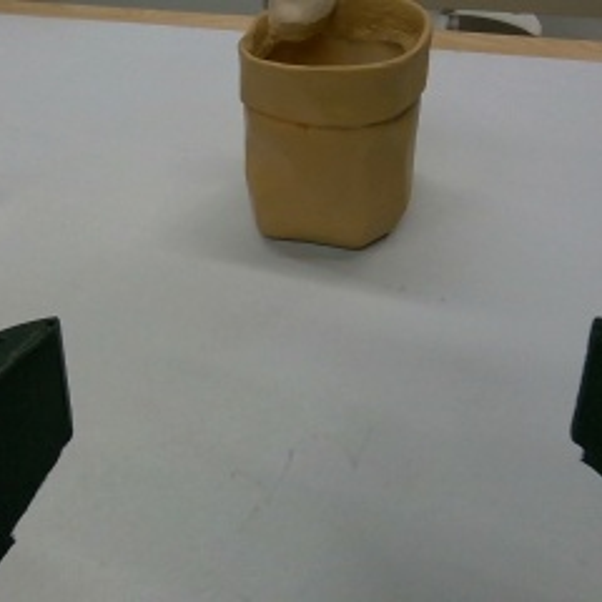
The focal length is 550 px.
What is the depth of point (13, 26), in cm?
45.5
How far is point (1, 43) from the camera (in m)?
0.43
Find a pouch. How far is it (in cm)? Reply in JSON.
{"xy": [337, 131], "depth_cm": 18.1}
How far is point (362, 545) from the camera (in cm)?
13.8
